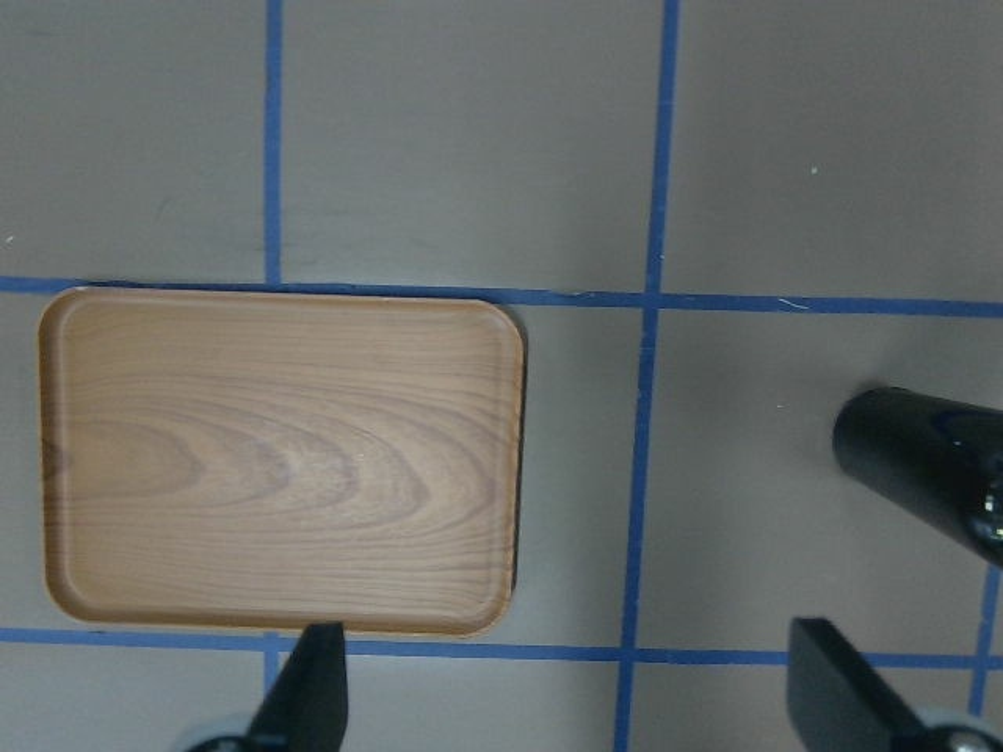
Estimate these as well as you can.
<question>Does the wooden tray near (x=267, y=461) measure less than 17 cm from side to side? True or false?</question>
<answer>false</answer>
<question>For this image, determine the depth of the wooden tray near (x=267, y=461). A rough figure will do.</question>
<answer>around 19 in</answer>
